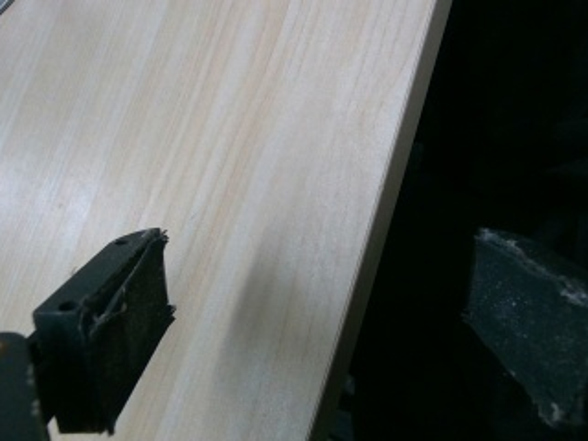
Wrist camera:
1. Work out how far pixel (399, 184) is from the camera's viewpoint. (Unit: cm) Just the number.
11.0
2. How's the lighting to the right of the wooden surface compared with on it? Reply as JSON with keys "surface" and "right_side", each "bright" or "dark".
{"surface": "bright", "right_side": "dark"}
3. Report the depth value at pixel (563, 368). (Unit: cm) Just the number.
6.5
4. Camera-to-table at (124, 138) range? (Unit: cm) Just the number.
15.2
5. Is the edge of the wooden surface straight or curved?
Straight
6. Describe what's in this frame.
Two worn, dark gripper fingers are open over the edge of a light wood-grain surface, with a dark area beyond it.
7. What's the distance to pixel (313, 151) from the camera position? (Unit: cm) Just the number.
11.6
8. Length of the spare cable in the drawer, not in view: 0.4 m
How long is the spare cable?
The spare cable is 0.4 m long.
